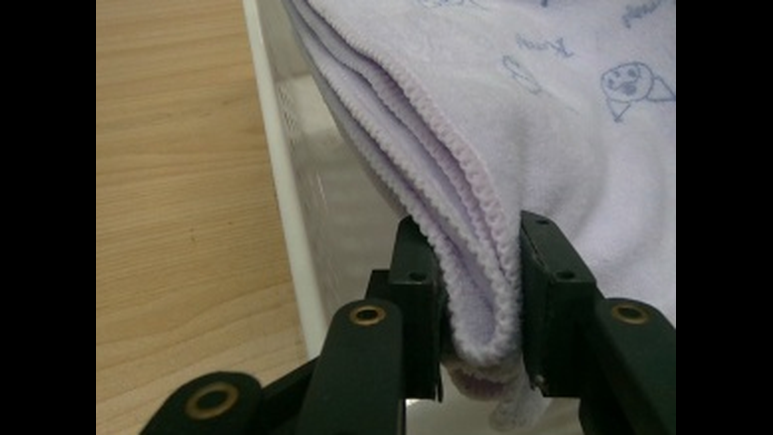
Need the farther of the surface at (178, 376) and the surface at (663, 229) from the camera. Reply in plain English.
Probably the surface at (178, 376).
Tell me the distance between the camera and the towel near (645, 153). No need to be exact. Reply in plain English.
That's 15 centimetres.
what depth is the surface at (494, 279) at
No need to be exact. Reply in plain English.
The camera is 9 centimetres from the surface at (494, 279).
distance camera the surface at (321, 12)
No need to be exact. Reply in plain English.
That's 12 centimetres.
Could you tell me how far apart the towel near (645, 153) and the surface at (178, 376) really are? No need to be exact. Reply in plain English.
About 20 centimetres, straight-line.
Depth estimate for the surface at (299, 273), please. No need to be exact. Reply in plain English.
10 centimetres or so.
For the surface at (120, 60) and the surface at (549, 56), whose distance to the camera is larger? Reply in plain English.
The surface at (120, 60) is deeper.
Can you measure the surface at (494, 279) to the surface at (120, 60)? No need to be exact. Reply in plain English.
Straight line: 32 centimetres.
